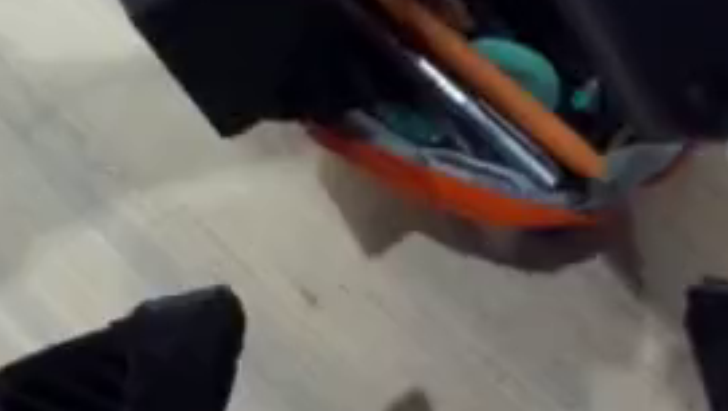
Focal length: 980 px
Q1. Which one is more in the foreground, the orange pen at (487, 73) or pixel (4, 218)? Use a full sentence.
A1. Depth-wise, of the orange pen at (487, 73) and pixel (4, 218), the nearer is the orange pen at (487, 73).

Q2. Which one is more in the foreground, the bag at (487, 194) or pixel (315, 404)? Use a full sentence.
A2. Depth-wise, of the bag at (487, 194) and pixel (315, 404), the nearer is the bag at (487, 194).

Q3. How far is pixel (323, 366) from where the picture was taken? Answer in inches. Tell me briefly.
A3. Looking through the camera, pixel (323, 366) is about 14.7 inches away.

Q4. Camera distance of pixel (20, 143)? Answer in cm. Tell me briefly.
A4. Pixel (20, 143) has a depth from the camera of 41.7 centimeters.

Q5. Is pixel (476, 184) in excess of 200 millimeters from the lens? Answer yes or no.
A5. Yes

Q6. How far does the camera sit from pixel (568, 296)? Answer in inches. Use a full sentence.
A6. Relative to the camera, pixel (568, 296) sits at a depth of 14.2 inches.

